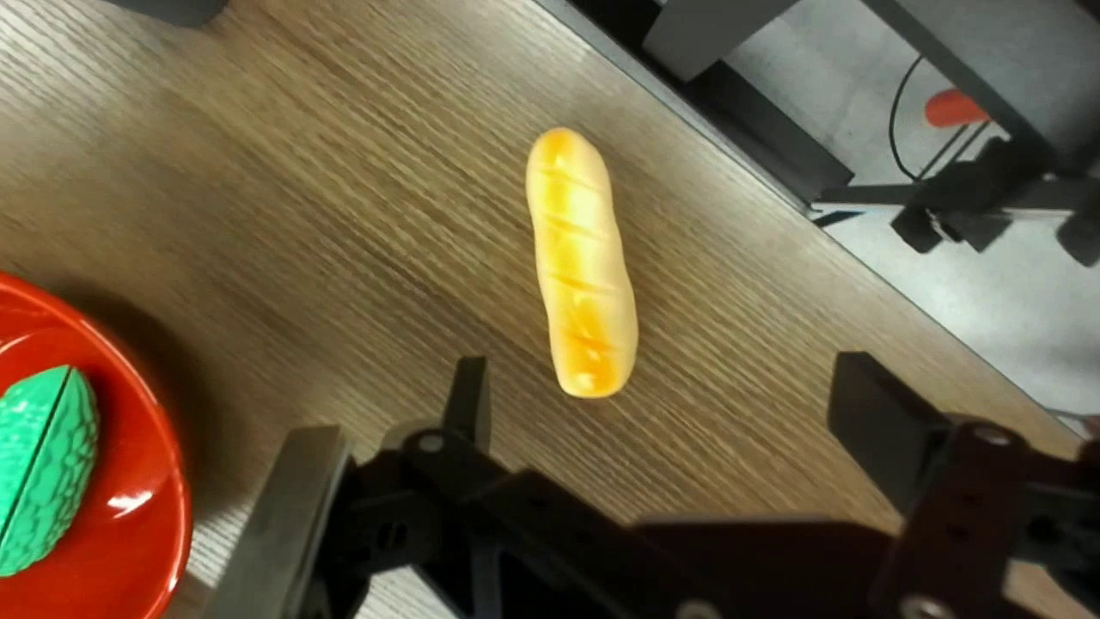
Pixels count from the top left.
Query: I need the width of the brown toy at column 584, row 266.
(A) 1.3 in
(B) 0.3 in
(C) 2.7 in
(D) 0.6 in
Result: A
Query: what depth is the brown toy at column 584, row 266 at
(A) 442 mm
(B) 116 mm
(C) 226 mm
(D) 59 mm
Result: C
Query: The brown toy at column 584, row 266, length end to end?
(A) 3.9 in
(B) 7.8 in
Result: A
